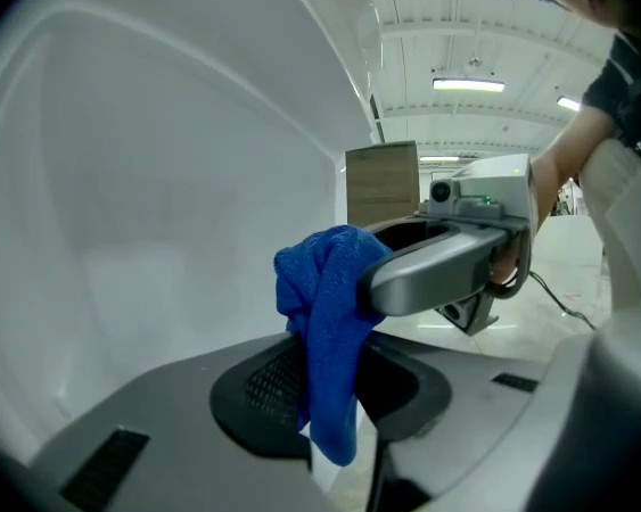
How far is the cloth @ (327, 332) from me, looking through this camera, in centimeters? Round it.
8 cm.

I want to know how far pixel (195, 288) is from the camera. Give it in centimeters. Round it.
20 cm.

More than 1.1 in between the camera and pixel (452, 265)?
Yes.

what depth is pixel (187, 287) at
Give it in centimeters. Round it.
19 cm.

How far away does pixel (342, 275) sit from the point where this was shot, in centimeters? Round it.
9 cm.

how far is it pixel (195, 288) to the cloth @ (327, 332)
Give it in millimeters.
206 mm.

